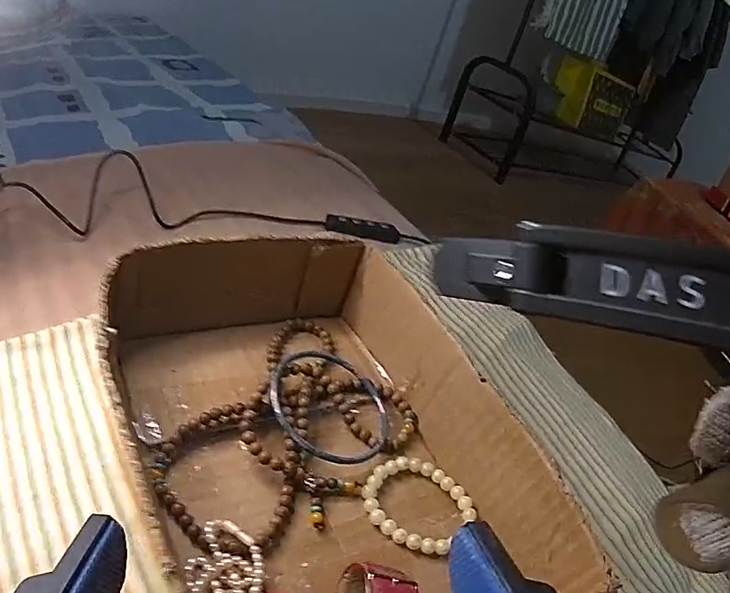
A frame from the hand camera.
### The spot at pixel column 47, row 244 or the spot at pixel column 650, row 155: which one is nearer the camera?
spot at pixel column 47, row 244

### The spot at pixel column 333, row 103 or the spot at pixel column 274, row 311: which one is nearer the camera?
spot at pixel column 274, row 311

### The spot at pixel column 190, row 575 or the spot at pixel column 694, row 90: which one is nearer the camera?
spot at pixel column 190, row 575

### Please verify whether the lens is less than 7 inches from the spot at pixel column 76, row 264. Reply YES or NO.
NO

